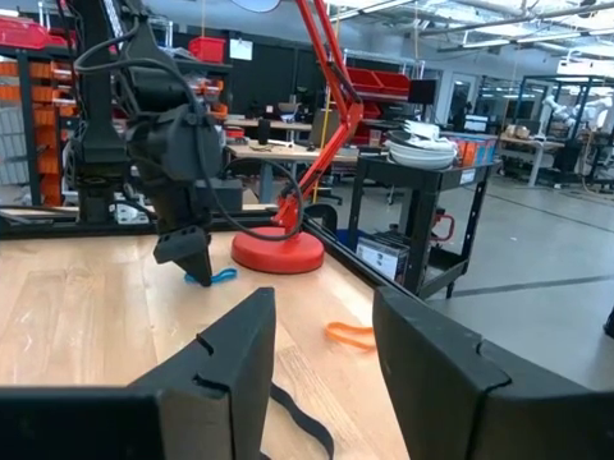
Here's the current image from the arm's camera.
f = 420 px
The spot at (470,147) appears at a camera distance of 214.0 cm.
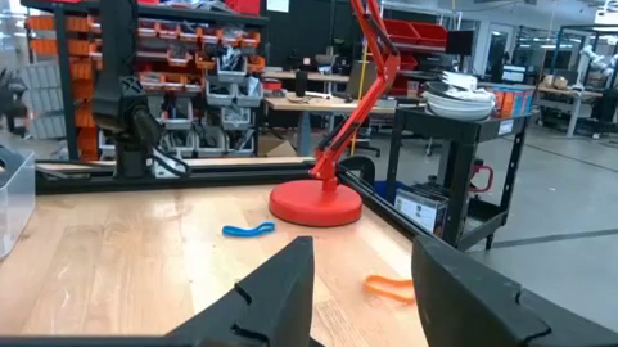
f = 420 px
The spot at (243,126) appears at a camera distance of 227.7 cm.
